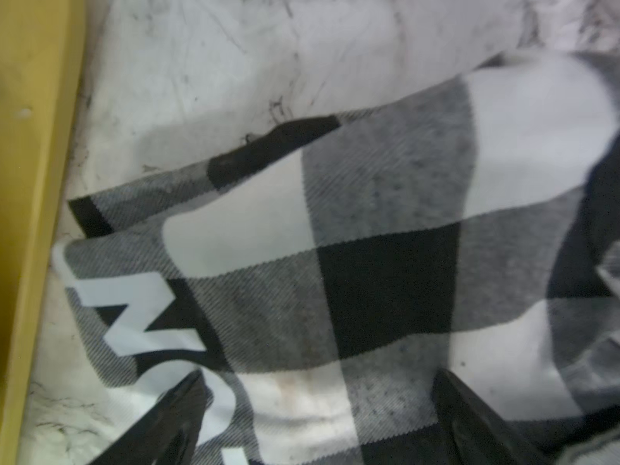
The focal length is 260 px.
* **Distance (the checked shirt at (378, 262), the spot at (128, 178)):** 10 centimeters
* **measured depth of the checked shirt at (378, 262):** 8 centimeters
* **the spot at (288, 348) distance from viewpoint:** 10 centimeters
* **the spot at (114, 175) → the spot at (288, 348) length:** 9 centimeters
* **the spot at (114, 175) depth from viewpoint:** 11 centimeters
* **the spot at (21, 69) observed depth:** 10 centimeters
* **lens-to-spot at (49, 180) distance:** 10 centimeters
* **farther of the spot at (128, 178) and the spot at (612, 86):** the spot at (128, 178)
